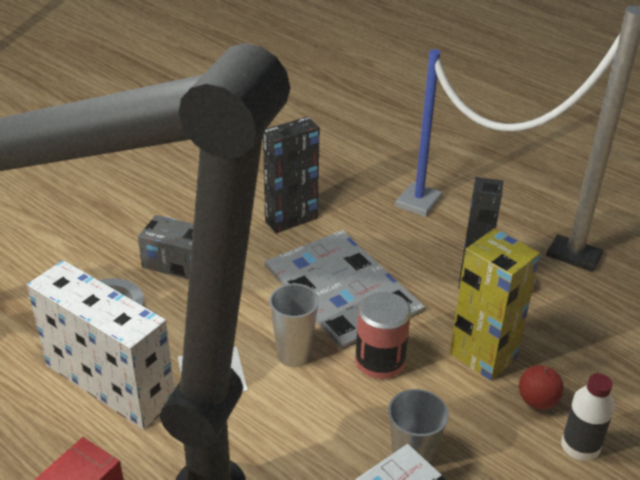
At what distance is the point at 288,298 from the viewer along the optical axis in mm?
1318

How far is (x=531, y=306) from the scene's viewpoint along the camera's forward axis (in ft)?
4.737

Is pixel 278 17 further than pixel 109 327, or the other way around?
pixel 278 17

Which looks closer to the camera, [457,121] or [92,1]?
[457,121]

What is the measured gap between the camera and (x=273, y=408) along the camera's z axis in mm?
1271

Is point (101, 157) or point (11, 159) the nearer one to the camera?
point (11, 159)

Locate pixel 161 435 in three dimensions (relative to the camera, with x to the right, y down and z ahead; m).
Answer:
(-0.214, 0.264, 1.230)

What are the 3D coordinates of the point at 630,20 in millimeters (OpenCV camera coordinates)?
(430, -304, 1261)

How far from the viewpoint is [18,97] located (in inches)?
75.37

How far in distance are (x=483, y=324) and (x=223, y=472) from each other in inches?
16.63

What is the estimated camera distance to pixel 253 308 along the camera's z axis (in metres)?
1.428

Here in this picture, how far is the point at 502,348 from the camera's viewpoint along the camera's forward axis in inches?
50.81

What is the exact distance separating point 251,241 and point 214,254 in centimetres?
71.1

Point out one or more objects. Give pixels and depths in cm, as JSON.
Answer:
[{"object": "box", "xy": [103, 342], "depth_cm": 117.5}, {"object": "bottle", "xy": [589, 418], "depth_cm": 116.1}]

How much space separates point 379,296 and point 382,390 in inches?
5.32

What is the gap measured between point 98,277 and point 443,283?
56.1cm

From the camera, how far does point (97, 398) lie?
4.184ft

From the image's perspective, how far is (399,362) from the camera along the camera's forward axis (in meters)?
1.304
